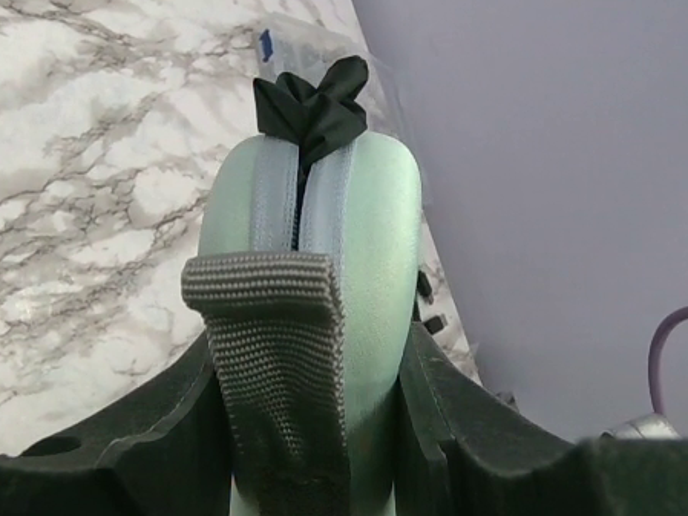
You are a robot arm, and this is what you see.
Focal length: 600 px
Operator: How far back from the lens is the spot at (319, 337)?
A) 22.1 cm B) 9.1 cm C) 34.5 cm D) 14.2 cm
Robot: B
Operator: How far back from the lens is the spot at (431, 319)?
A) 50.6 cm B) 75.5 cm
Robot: B
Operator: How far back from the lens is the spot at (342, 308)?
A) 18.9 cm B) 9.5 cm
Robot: B
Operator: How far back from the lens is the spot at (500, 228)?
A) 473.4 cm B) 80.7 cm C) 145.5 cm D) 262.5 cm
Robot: B
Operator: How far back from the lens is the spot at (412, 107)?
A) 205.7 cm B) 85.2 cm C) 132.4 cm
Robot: B
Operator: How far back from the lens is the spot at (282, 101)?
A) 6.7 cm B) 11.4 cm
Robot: B
